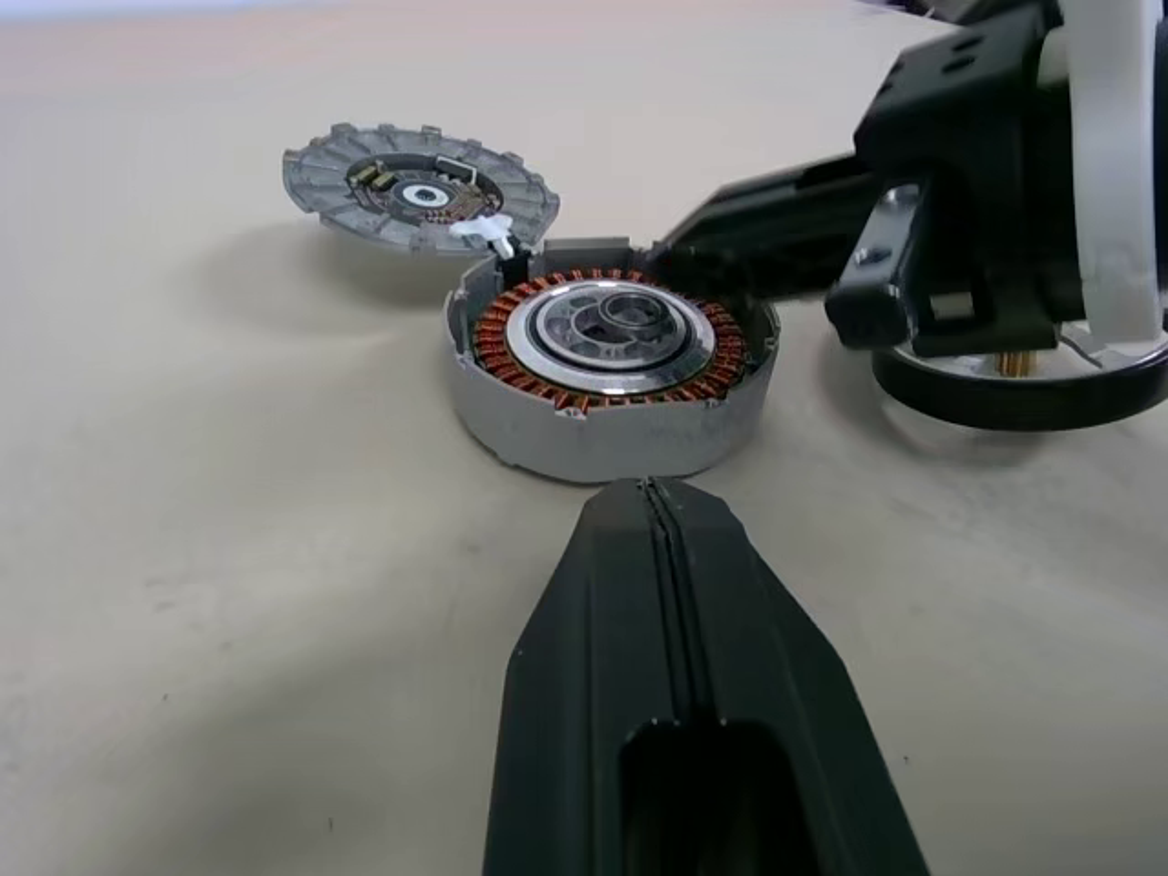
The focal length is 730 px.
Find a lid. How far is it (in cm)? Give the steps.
Location: (387, 183)
Edges: (284, 174), (559, 203)
Apparent size = sqrt((559 - 284)^2 + (203 - 174)^2) = 277 px
Actual size: about 9.2 cm
Distance from the camera = focal length * actual size / apparent size = 730 * 9.2 / 277 = 24.2 cm
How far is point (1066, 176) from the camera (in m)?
0.121
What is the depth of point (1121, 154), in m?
0.108
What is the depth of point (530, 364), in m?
0.191
